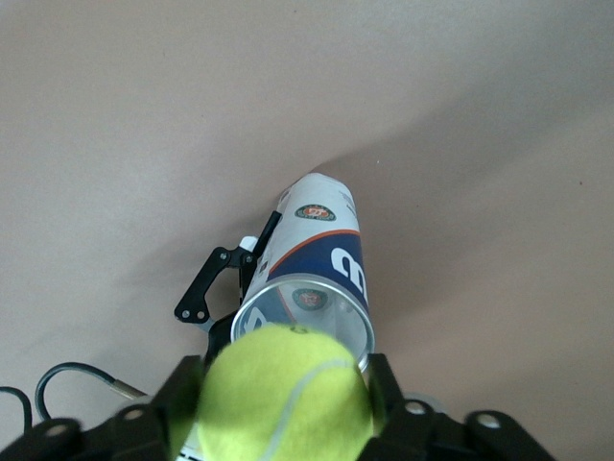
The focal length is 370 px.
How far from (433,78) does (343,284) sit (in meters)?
0.236

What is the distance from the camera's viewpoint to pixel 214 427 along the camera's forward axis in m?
0.128

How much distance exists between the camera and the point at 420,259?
401 mm

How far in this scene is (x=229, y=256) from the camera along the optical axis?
0.273m

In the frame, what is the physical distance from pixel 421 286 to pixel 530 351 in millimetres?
162

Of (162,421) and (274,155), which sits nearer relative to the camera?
(162,421)

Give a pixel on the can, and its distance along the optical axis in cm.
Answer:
(313, 279), 18.3 cm

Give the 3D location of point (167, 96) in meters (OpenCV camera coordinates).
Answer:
(-0.135, -0.128, 0.350)

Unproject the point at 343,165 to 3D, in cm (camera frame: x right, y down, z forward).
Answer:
(3.4, -6.5, 36.6)

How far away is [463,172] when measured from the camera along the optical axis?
36.0 centimetres

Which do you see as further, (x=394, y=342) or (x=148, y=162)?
(x=394, y=342)

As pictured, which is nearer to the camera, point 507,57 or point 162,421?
point 162,421

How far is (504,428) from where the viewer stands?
0.098m

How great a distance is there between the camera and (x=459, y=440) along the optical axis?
102mm

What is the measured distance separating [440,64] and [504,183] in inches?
5.14

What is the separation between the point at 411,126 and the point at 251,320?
24.5 centimetres

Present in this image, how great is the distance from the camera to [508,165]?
35.5cm

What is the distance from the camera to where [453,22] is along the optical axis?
0.311 meters
